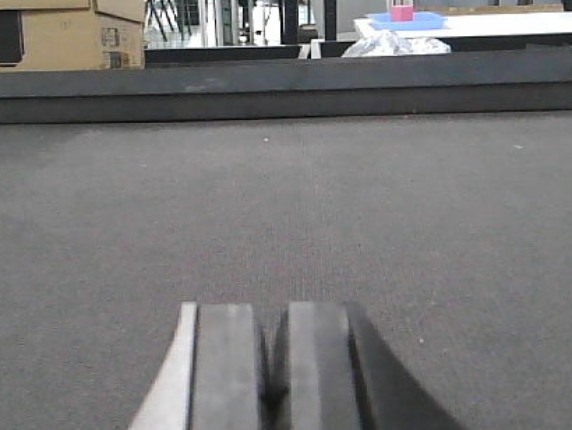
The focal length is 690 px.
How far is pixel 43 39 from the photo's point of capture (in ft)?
3.26

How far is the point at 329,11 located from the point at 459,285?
5.631 ft

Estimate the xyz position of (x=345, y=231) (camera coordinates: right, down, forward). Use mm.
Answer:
(52, 14, 613)

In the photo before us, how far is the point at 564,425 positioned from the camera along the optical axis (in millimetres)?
367

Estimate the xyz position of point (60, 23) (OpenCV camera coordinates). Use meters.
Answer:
(-0.328, -0.280, 0.985)

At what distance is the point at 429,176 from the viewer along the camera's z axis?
0.74m

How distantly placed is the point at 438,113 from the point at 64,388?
724 mm

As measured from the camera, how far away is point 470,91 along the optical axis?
39.08 inches

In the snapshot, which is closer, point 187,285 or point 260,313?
point 260,313

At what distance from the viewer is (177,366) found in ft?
0.32

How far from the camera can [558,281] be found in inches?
20.17

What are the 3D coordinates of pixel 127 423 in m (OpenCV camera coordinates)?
(-0.085, 0.111, 0.377)

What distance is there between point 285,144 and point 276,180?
139 mm

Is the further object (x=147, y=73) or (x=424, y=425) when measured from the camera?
(x=147, y=73)

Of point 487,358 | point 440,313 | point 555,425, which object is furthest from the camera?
point 440,313

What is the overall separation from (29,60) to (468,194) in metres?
0.68

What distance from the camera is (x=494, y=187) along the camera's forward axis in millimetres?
703

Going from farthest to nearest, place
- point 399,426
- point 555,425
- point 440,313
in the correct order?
point 440,313, point 555,425, point 399,426

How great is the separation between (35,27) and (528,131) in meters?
0.70

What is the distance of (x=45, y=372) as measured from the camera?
1.398ft

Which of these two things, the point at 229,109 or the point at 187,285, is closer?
the point at 187,285

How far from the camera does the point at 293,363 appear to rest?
96mm

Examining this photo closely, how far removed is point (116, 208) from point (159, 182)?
3.28 inches
